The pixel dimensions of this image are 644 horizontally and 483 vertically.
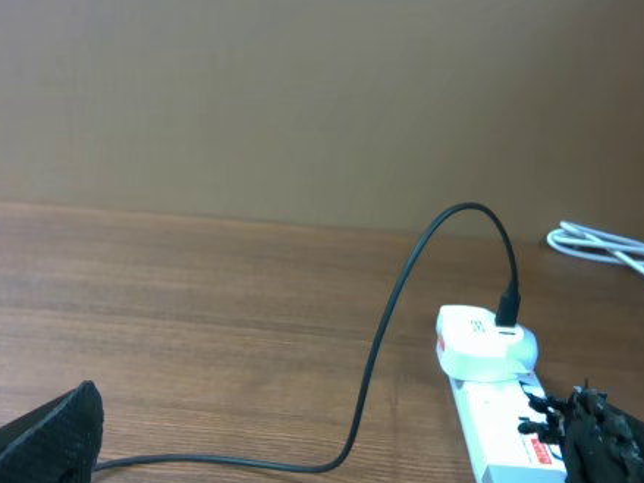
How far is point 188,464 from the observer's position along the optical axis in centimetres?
29.4

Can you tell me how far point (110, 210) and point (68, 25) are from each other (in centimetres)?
22.1

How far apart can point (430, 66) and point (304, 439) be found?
42.7 cm

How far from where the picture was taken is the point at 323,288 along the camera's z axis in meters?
0.491

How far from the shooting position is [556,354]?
0.419 metres

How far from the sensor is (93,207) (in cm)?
62.8

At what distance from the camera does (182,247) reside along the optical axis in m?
0.548

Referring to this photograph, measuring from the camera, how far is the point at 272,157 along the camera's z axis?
599 mm

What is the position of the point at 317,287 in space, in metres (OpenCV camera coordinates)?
(-0.004, 0.047, 0.493)

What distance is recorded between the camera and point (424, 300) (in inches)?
19.06

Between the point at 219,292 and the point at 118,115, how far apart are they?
0.276 m

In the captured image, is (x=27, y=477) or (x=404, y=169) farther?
(x=404, y=169)

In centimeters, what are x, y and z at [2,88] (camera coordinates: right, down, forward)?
(-38.2, -18.3, 57.2)

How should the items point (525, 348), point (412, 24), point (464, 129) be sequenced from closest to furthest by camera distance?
point (525, 348)
point (412, 24)
point (464, 129)

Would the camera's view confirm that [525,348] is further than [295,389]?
No

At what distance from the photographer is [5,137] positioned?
0.597 m

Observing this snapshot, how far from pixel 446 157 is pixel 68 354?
458 mm

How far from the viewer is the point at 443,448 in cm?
31.7

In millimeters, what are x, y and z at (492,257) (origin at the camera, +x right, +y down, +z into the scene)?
(211, 20, 584)

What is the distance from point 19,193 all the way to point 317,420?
0.527 m

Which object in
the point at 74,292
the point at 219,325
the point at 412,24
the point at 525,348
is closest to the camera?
the point at 525,348

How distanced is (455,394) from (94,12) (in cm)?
54.2

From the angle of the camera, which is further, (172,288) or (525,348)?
(172,288)
